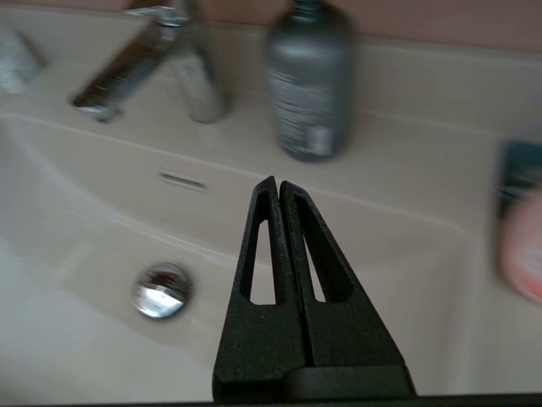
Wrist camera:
Is the spot at <502, 147> more in the foreground than the spot at <68, 315>? yes
How far off is the spot at <193, 49> from whoever took this picture? 34.4 cm
How much extra depth does the spot at <216, 305> have over the spot at <462, 25>? 10.4 cm
is the spot at <185, 364> nearer to camera compared to the spot at <435, 241> no
Distance between the spot at <185, 364> and the spot at <216, 305> please 6.8 cm
